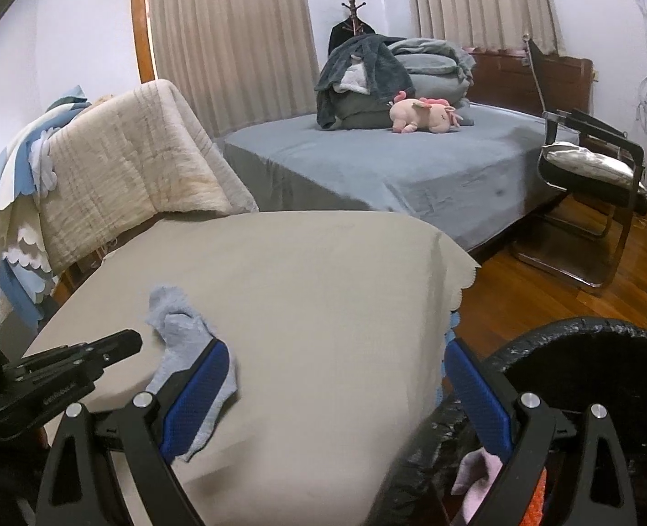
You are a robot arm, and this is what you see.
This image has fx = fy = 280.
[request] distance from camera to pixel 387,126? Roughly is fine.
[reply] From the viewpoint of this photo, pixel 387,126 is 1219 mm away.
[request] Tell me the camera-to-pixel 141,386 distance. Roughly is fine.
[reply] Pixel 141,386 appears at a camera distance of 207 mm.
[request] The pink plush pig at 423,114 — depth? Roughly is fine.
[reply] The pink plush pig at 423,114 has a depth from the camera of 986 mm.
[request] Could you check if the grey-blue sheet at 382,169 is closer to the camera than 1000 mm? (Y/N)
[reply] Y.
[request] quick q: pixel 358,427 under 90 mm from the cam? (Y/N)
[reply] N.
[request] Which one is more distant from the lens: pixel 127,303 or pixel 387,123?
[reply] In terms of distance to the camera, between pixel 127,303 and pixel 387,123 the larger belongs to pixel 387,123.
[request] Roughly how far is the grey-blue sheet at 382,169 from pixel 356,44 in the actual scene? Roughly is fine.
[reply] The distance of the grey-blue sheet at 382,169 from pixel 356,44 is about 1006 mm.
